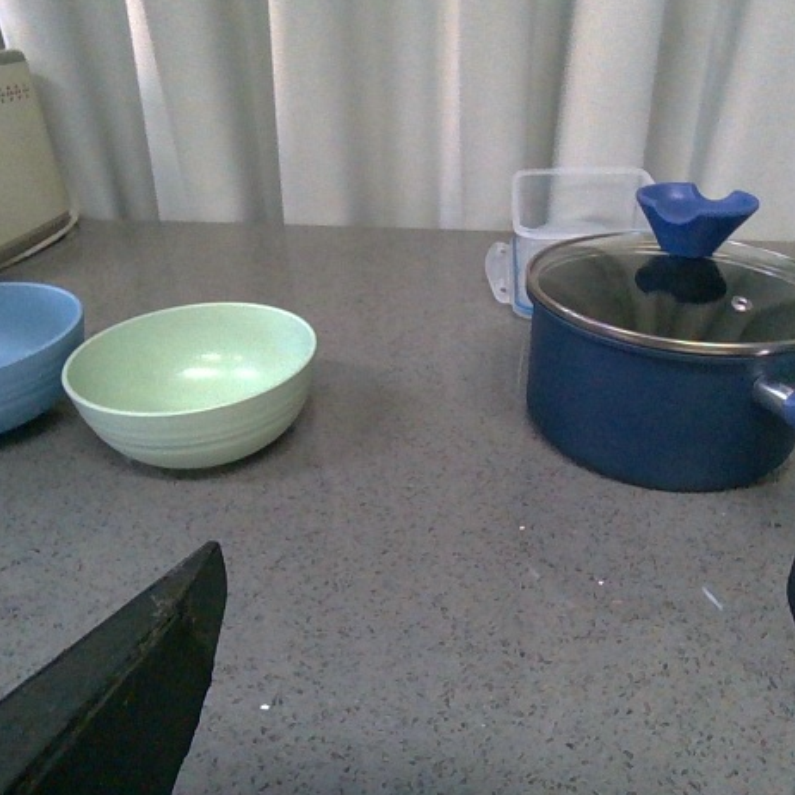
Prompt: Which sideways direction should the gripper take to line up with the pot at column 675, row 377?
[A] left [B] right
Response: [B] right

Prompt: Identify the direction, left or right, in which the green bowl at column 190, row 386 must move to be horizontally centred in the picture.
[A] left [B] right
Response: [B] right

